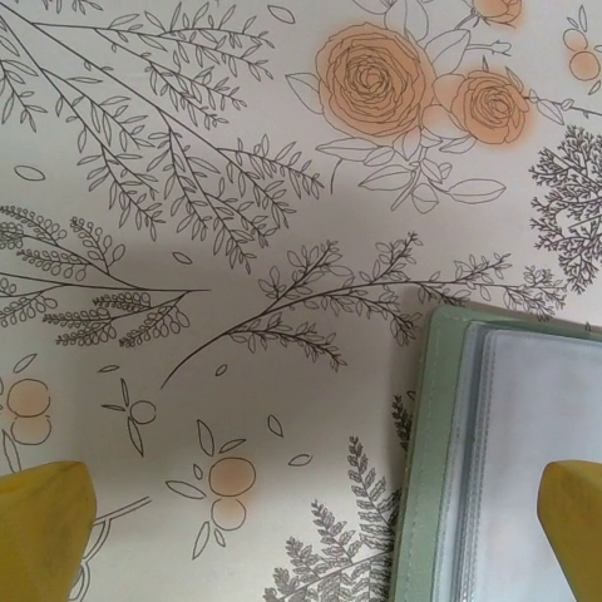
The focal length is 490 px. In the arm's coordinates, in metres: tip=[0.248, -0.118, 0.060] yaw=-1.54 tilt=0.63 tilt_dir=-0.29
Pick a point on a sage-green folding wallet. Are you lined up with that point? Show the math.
Sage-green folding wallet: pixel (519, 395)
Spot straight below the gripper: (296, 444)
Error right in the image ≈ 0.063 m
Error up in the image ≈ 0.013 m
Image right, in the arm's axes = (cos(yaw), sin(yaw)) = (cos(-1.54), sin(-1.54)) = (0.031, -1.000)
Image up, in the arm's axes = (-sin(yaw), cos(yaw)) = (1.000, 0.031)
Move = error right × image right + error up × image up = 0.063 × (0.031, -1.000) + 0.013 × (1.000, 0.031) = (0.015, -0.063) m
Target = tip + move = (0.248, -0.118) + (0.015, -0.063) = (0.263, -0.181) m
Distance to move = √(0.015² + (-0.063)²) = 0.065 m
Lined up (within 0.02 m)? 0.065 ≥ 0.02, so no
